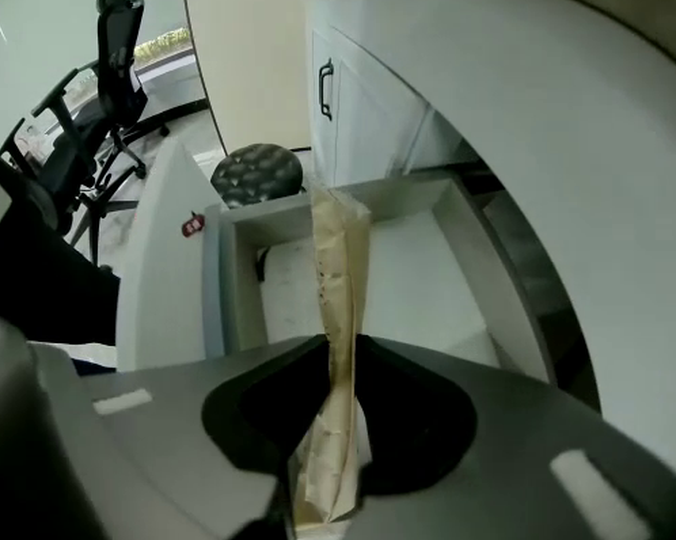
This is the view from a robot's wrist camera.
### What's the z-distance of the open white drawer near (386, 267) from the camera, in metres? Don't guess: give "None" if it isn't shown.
Approx. 0.203 metres

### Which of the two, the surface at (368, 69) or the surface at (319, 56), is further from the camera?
The surface at (319, 56)

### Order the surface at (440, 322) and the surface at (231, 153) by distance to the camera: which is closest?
The surface at (440, 322)

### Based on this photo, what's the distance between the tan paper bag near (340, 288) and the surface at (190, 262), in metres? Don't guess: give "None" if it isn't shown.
Approx. 0.094 metres

